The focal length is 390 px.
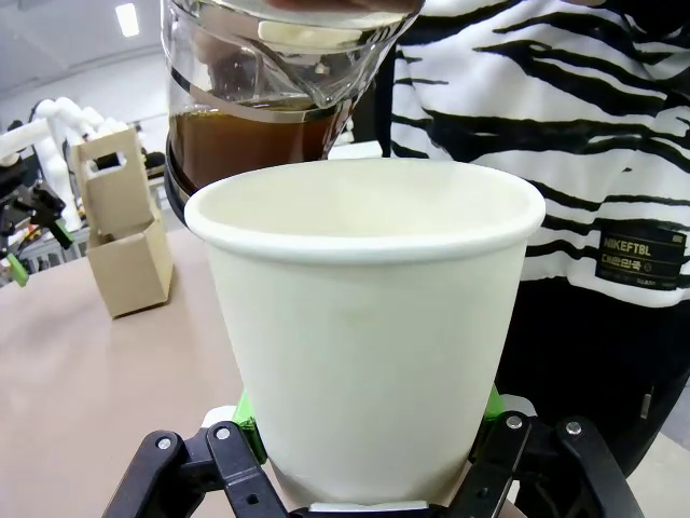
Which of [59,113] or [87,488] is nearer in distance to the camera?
[87,488]

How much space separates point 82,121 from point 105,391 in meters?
2.22

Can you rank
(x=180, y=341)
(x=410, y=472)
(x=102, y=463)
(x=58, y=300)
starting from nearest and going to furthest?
(x=410, y=472)
(x=102, y=463)
(x=180, y=341)
(x=58, y=300)

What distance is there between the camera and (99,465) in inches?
8.61

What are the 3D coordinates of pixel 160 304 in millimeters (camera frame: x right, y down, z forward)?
(-236, 47, 463)

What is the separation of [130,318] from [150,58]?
6.26 metres

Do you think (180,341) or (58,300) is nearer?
(180,341)

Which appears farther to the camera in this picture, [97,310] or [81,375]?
[97,310]

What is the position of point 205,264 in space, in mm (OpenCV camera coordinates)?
(-213, -5, 574)

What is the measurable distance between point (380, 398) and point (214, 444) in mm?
50

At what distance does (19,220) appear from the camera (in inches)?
14.27

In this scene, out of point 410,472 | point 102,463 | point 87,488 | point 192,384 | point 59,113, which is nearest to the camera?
point 410,472

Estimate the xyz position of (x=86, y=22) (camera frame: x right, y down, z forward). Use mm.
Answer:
(-2659, -2527, 2820)

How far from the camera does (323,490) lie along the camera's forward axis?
90 mm

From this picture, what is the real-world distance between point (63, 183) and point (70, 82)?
15.360 ft

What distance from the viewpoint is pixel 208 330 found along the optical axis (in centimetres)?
39.0

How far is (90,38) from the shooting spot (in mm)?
3377

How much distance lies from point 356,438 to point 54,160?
2239mm

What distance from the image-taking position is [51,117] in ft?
5.13

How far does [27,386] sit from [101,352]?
0.10 meters

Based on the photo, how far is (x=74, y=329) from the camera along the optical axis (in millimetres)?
421

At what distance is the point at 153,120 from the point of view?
5.21 metres

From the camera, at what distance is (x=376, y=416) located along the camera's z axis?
7.4 centimetres
